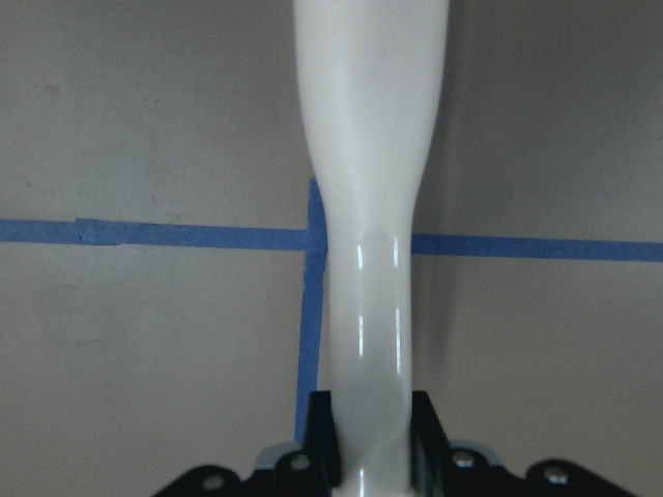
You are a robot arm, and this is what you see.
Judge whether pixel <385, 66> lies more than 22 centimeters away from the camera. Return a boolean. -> false
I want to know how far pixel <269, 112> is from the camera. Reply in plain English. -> Somewhere near 19.6 centimeters.
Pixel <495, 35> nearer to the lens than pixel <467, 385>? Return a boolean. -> true
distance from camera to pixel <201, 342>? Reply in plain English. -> About 22.4 centimeters from the camera.
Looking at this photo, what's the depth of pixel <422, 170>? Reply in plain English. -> I'd say 13.7 centimeters.
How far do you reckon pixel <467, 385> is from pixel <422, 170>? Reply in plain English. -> The distance is about 15.3 centimeters.
